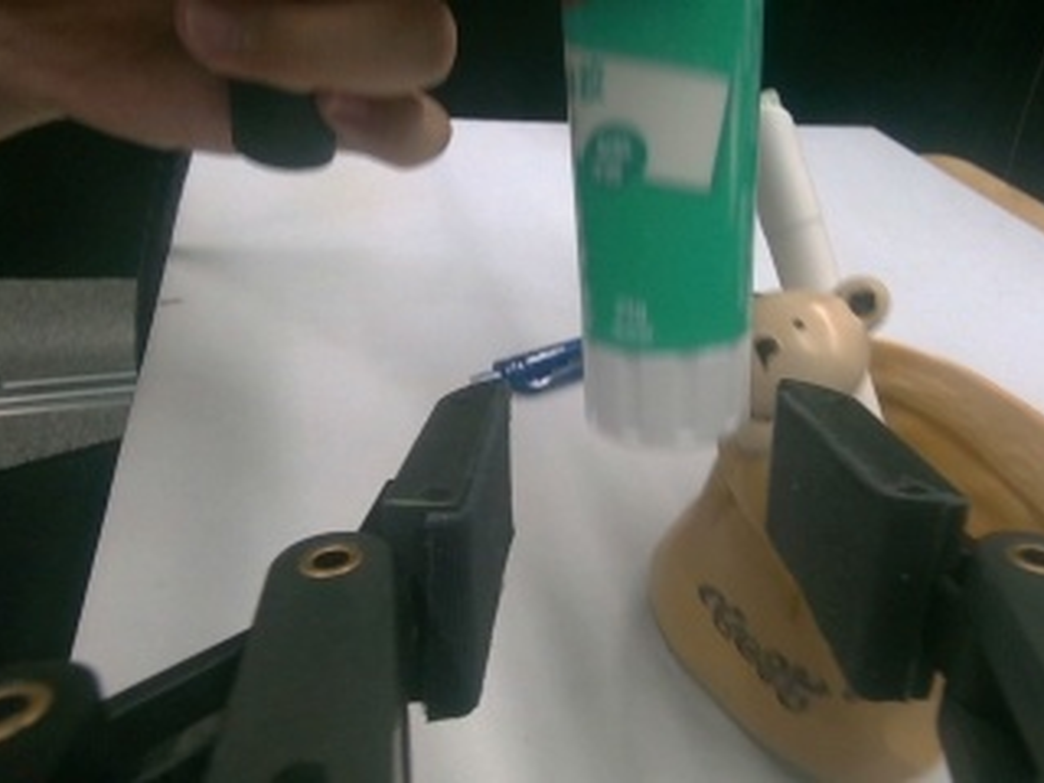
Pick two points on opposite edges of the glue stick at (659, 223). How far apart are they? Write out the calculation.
Actual size ≈ 2.6 cm
Edges: (579, 223), (752, 223)
Size in the image = 752 − 579 = 173 px
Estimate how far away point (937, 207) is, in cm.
46.1
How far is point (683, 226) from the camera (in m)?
0.10
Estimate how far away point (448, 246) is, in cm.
33.8
